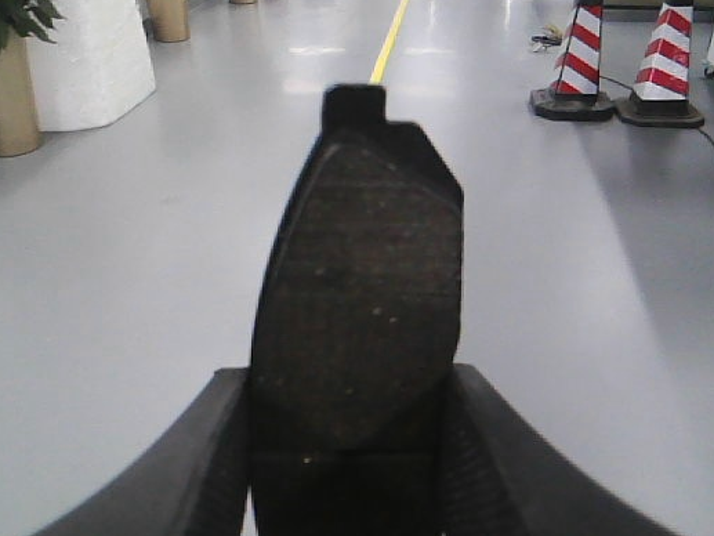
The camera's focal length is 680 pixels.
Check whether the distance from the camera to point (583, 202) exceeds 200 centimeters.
yes
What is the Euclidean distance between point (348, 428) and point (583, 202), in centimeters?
254.5 centimeters
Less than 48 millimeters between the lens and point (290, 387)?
no
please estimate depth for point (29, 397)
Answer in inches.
64.3 inches
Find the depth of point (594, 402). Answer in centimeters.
163.1 centimeters
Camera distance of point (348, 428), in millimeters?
119 millimeters
